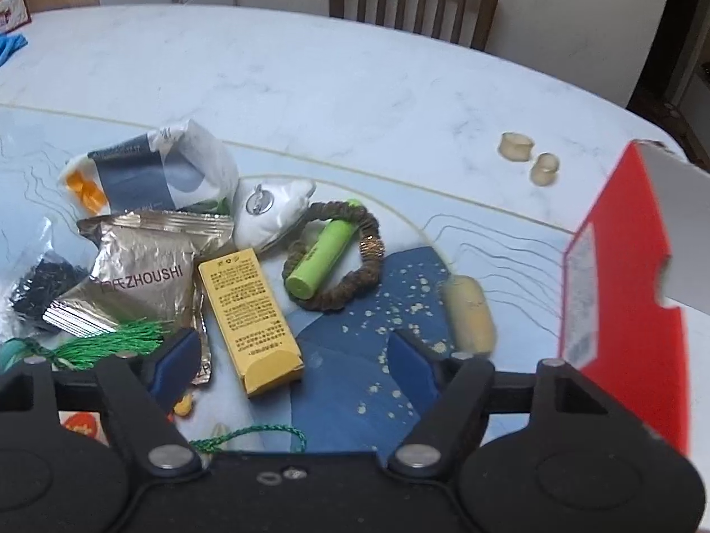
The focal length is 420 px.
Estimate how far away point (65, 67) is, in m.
0.469
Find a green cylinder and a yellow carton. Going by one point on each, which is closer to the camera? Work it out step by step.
Green cylinder: at (319, 262), depth ~ 23.6 cm
Yellow carton: at (249, 316), depth ~ 20.4 cm
Compare the depths: 20.4 < 23.6
Answer: yellow carton
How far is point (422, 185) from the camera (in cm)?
31.2
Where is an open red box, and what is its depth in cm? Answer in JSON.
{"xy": [626, 282], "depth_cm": 16.1}
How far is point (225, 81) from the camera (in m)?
0.414
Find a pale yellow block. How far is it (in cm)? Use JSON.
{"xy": [469, 316], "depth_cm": 22.1}
